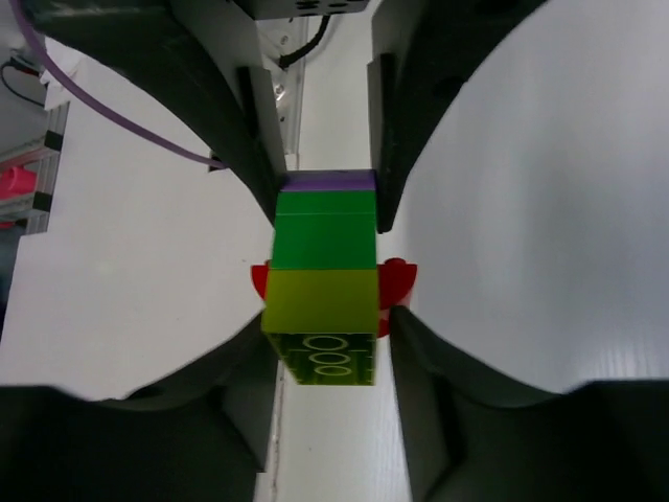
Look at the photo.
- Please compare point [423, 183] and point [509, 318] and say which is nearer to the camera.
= point [509, 318]
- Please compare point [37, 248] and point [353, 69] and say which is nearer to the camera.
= point [353, 69]
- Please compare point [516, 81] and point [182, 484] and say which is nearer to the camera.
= point [182, 484]
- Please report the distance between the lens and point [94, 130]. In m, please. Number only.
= 0.648
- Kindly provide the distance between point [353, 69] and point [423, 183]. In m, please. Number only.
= 0.150
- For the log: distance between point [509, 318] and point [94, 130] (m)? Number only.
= 0.671
